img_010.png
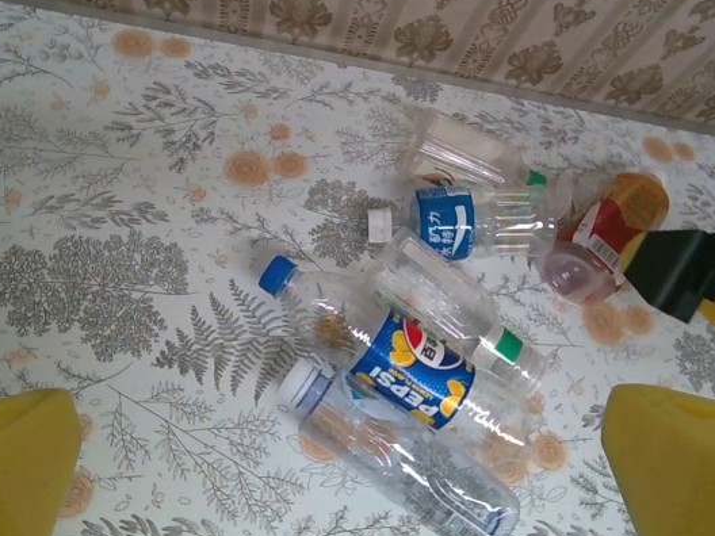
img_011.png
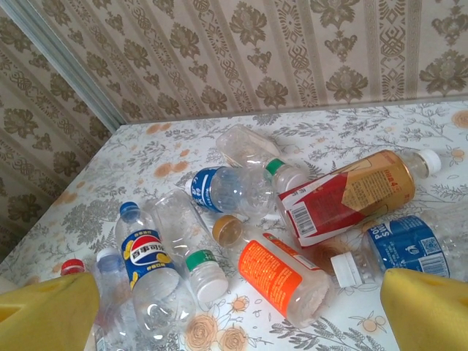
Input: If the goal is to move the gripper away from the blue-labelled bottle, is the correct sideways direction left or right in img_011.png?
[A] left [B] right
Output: [B]
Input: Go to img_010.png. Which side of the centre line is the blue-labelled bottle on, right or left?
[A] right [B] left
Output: [A]
